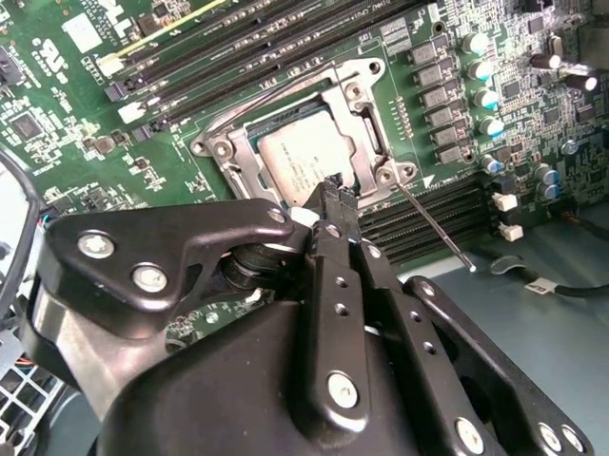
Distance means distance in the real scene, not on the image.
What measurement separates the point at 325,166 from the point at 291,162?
0.017 metres

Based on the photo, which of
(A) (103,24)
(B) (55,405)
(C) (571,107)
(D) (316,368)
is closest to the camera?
(D) (316,368)

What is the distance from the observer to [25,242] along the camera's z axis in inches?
7.03

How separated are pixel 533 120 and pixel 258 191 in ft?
0.473

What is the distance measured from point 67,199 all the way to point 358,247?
0.554ft

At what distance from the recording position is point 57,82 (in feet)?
0.578

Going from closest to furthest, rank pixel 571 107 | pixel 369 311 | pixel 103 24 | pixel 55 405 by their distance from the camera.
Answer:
pixel 369 311 < pixel 103 24 < pixel 571 107 < pixel 55 405

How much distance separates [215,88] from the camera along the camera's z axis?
0.581 ft

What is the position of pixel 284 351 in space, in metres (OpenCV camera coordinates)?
(-0.004, 0.025, 0.075)

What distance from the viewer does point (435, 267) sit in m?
0.229

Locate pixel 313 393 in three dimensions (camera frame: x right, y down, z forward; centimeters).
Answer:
(0.2, 2.7, 6.0)

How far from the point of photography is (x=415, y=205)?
0.203m

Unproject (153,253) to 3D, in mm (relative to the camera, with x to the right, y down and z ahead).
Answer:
(-30, 5, 76)

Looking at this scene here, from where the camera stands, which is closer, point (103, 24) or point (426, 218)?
point (103, 24)

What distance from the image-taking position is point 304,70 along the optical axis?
0.175m

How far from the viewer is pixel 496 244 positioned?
0.221 metres

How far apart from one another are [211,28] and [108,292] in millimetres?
140

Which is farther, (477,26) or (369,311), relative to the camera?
(477,26)

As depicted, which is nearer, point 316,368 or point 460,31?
point 316,368

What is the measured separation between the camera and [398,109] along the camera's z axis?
184 mm

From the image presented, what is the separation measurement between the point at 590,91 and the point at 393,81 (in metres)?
0.097

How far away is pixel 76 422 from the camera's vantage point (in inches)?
9.67

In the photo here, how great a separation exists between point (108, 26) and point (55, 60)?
3.1 centimetres
